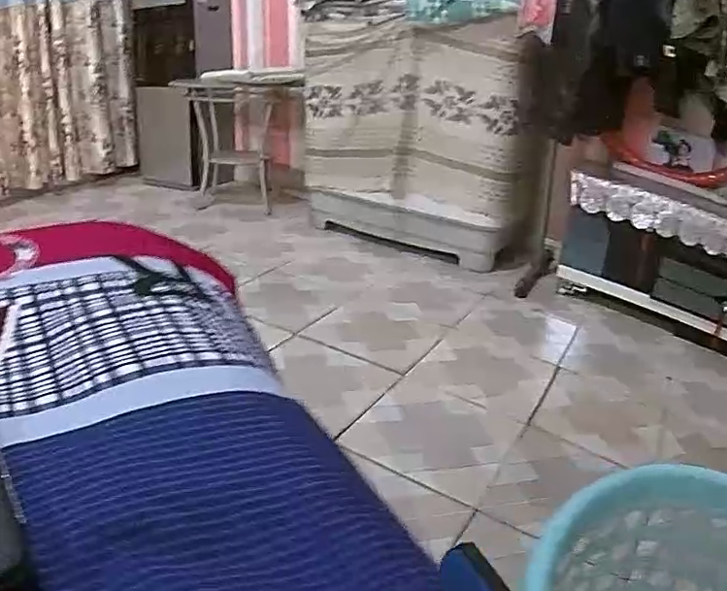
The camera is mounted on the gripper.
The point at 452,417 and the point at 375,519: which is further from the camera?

I'd go with the point at 452,417.

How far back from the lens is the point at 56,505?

Around 22 cm.

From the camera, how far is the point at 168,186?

Close to 273 cm.

